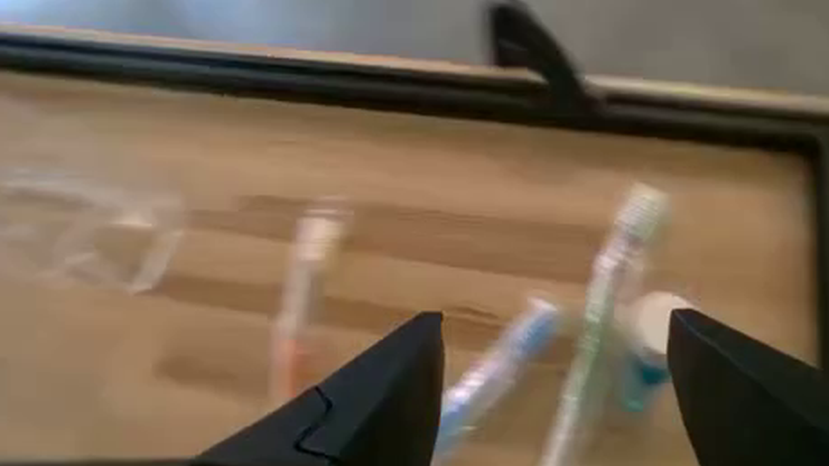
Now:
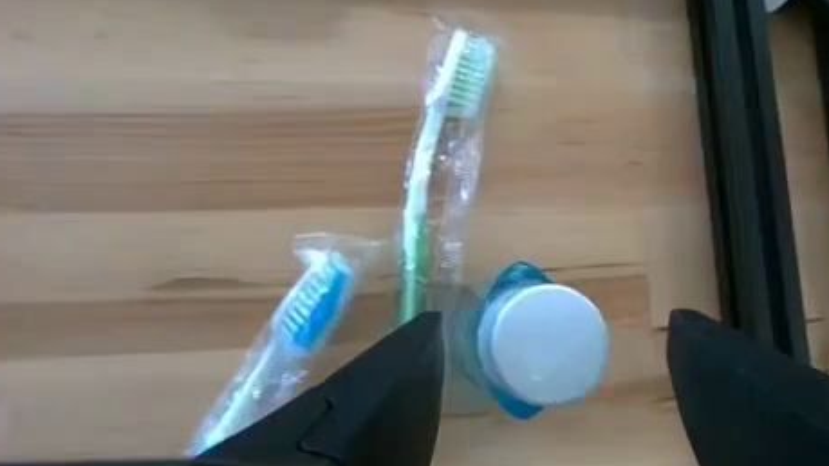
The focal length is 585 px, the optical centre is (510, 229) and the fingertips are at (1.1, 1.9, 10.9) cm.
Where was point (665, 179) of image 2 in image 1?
[784, 297]
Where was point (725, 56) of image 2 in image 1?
out of view
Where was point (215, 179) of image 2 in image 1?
[488, 254]
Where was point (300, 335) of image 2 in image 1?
[518, 349]
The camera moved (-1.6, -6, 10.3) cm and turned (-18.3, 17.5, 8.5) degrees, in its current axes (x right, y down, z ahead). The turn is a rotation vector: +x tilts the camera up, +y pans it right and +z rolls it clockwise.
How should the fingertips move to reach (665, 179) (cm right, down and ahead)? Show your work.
Match in image 1: (784, 297)
Lens distortion: small
Without the rotation = (784, 297) rotated by (18.3, -17.5, -8.5) degrees = (584, 84)
Parallax in y = 84 - 179 = -95 px
Pixels from centre = 84 - 229 = -145 px
Depth = (focal length × move down - pixels from centre × move ahead) / parallax = (585 × (-6) - (-145) × 10.3) / (-95) = (-3510 - (-1493.5)) / (-95) = -2016.5 / (-95) = 21.2 cm
Right of the camera = (x - centre x) × depth / focal length = (665 - 510) × 21.2 / 585 = 5.6 cm
Down from the camera = (y - centre y) × depth / focal length = (179 - 229) × 21.2 / 585 = -1.8 cm
From the fingertips = (right, down, depth) - fingertips = (5.6, -1.8, 21.2) - (1.1, 1.9, 10.9) = (4.5, -3.7, 10.3) cm
Would closing now pinch that exact spot? no
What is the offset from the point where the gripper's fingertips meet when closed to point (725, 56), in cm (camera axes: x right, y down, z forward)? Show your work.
Match in image 1: out of view, so can't triangulate
Estimated depth ≈ 20.8 cm
Right of the camera = (x - centre x) × depth / focal length = (725 - 510) × 20.8 / 585 = 7.6 cm
Down from the camera = (y - centre y) × depth / focal length = (56 - 229) × 20.8 / 585 = -6.2 cm
From the fingertips = (right, down, depth) - fingertips = (7.6, -6.2, 20.8) - (1.1, 1.9, 10.9) = (6.5, -8.1, 9.9) cm
Would closing now pinch that exact spot? no
